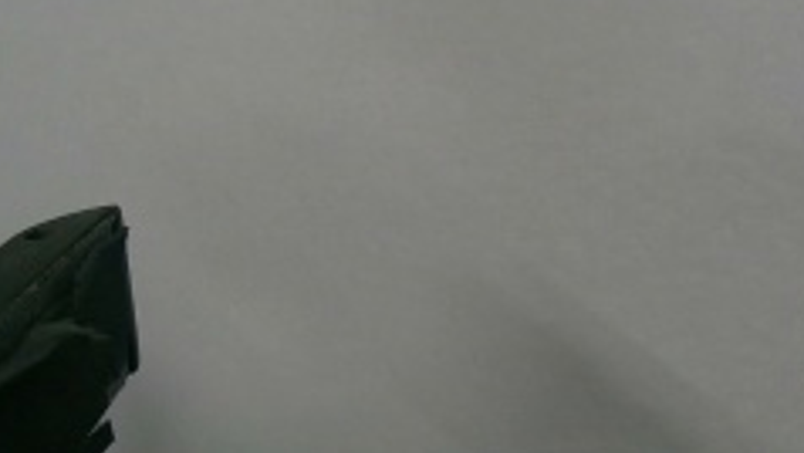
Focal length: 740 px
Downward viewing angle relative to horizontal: 74°
